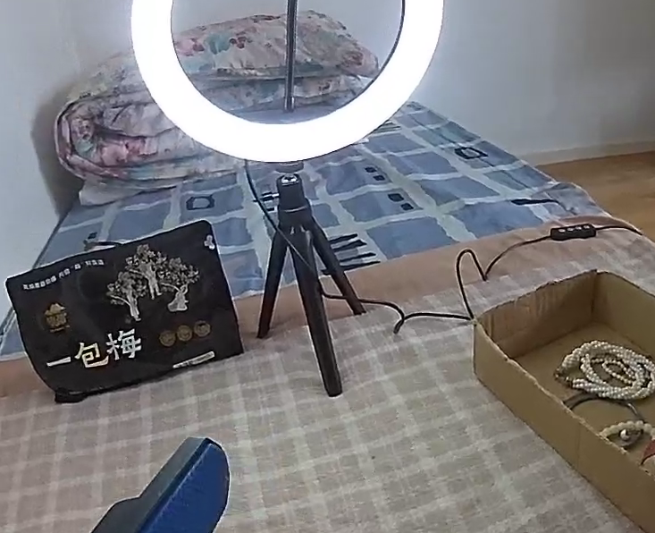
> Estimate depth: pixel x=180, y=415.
Approximately 0.516 metres.
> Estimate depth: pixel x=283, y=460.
Approximately 0.447 metres.
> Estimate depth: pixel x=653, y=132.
Approximately 1.964 metres.
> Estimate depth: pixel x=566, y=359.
Approximately 0.469 metres.
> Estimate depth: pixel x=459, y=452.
Approximately 0.422 metres.
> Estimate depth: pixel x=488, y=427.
Approximately 0.440 metres.
